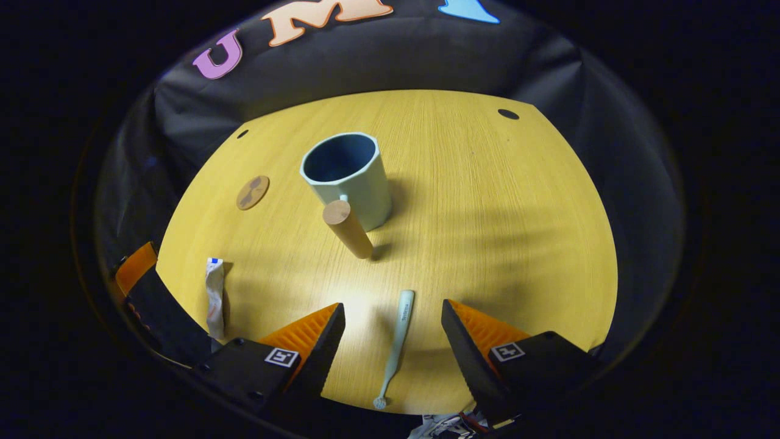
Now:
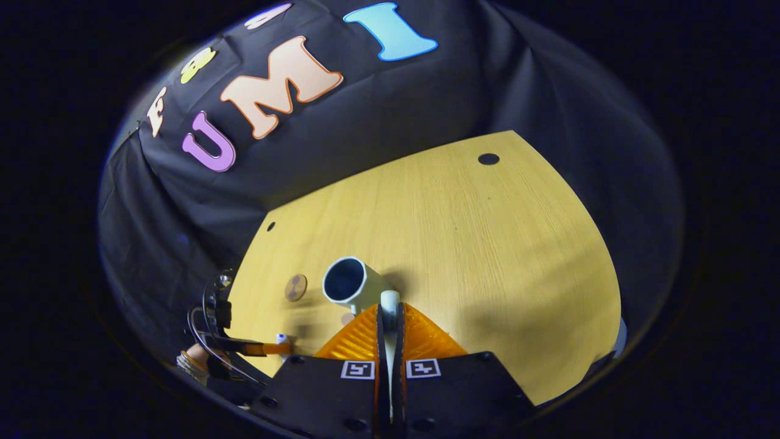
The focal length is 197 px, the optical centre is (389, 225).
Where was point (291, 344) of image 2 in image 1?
[225, 272]
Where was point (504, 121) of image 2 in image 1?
[528, 96]
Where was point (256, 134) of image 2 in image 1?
[273, 42]
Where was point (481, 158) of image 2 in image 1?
[501, 111]
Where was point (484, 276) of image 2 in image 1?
[504, 204]
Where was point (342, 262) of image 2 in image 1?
[340, 138]
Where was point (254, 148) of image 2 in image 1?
[262, 55]
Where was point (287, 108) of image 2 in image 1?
[320, 23]
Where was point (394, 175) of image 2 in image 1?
[404, 100]
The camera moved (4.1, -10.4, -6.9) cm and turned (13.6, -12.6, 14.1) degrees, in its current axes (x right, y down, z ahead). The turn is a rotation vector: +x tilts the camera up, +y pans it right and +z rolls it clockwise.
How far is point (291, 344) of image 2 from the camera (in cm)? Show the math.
In image 1: (225, 272)
Lens distortion: too large to triangulate
Estimated depth: about 30.3 cm
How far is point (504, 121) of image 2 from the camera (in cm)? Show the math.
In image 1: (528, 96)
Lens distortion: too large to triangulate
Estimated depth: about 43.7 cm
